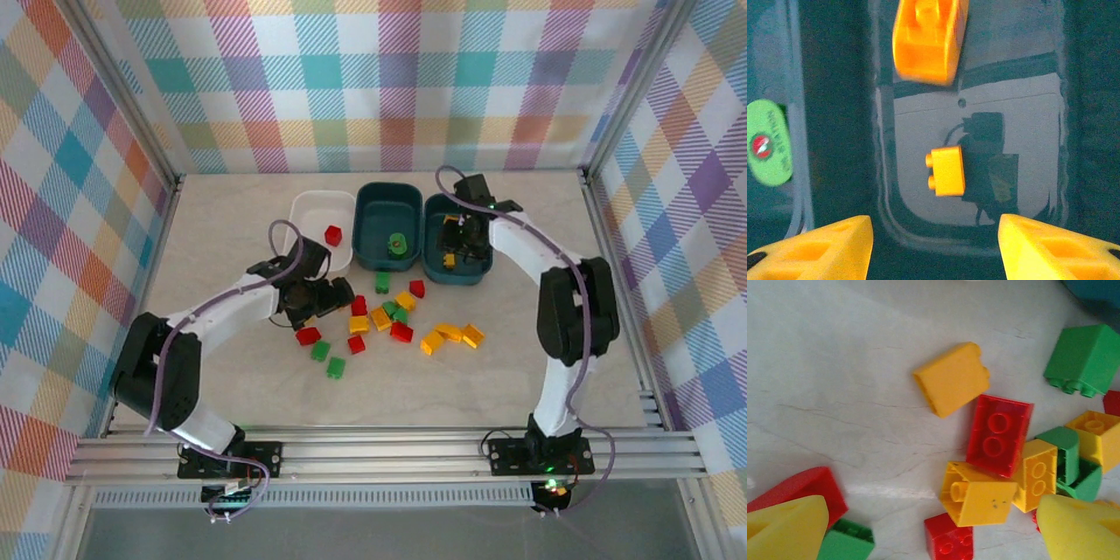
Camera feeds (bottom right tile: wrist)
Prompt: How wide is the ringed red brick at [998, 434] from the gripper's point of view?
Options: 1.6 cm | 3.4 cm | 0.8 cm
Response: 3.4 cm

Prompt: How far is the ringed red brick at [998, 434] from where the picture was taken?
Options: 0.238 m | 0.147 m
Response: 0.147 m

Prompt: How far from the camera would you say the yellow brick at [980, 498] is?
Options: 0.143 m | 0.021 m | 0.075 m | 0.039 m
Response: 0.143 m

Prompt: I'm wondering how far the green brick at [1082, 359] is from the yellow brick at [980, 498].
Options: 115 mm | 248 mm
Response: 115 mm

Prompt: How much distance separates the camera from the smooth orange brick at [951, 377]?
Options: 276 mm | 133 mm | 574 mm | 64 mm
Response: 133 mm

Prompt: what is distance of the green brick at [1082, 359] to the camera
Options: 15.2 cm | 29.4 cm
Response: 15.2 cm

